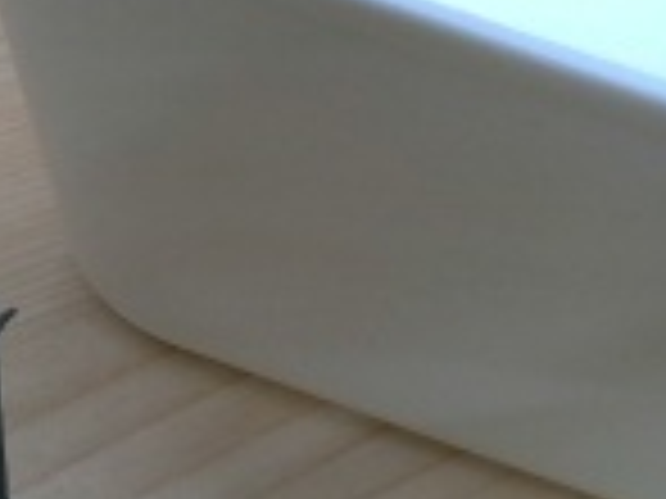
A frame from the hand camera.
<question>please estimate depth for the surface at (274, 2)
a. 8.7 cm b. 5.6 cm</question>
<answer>a.</answer>
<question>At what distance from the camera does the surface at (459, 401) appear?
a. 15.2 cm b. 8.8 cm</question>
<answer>a.</answer>
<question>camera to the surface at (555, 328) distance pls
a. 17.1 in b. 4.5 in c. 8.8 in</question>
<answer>b.</answer>
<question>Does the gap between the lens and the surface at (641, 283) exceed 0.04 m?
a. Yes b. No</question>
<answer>a.</answer>
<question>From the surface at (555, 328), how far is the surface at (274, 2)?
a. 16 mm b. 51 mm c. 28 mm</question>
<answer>b.</answer>
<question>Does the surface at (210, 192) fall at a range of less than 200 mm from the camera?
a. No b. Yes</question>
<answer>b.</answer>
